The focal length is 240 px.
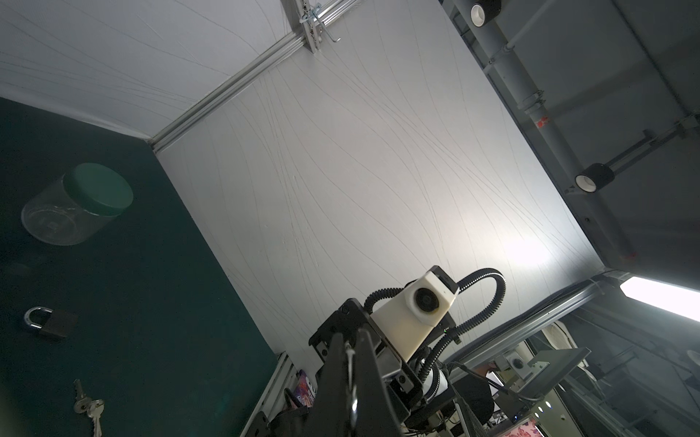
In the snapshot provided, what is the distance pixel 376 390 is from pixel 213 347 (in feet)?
2.00

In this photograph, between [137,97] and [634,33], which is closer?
[137,97]

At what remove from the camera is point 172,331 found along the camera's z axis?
47.7 cm

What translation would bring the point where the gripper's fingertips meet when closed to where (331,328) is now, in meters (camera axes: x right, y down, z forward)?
(-0.013, 0.060, 0.150)

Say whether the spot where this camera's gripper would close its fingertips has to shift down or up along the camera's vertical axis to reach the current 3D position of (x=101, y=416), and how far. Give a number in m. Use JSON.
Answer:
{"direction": "down", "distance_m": 0.207}

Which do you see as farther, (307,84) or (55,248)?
(307,84)

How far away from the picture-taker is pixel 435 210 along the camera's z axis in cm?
72.9

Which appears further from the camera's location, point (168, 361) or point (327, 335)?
point (168, 361)

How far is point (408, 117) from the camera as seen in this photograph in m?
0.73

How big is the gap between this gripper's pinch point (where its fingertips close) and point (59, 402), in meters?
0.44

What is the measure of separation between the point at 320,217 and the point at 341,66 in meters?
0.43

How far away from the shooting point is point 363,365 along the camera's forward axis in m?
0.07

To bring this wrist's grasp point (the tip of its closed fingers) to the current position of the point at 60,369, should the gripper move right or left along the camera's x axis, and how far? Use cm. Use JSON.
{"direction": "left", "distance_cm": 36.7}

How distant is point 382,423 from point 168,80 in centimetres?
80.9

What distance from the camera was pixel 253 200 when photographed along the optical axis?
2.517 ft

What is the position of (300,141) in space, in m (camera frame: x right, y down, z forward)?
(-0.137, -0.196, 0.757)

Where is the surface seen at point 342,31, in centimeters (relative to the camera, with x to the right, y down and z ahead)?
(-0.9, -50.6, 74.8)

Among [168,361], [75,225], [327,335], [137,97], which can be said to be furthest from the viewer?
[137,97]

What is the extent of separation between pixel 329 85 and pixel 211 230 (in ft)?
1.83

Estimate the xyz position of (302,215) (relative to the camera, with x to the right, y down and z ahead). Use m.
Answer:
(-0.134, 0.017, 0.757)

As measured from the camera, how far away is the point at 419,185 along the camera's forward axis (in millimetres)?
732

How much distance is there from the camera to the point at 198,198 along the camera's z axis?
0.78 metres

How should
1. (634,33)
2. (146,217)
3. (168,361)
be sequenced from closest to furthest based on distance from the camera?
(168,361) < (146,217) < (634,33)

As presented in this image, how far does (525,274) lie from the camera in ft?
2.34

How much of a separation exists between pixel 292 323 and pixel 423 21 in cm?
94.2

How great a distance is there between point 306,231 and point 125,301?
1.406ft

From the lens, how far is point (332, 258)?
75.1 centimetres
